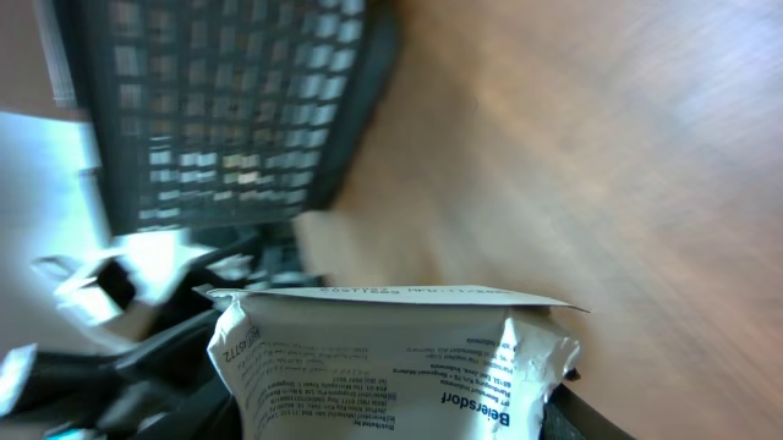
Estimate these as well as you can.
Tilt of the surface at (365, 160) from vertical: 90°
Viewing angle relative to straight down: 63°
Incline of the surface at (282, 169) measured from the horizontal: 85°
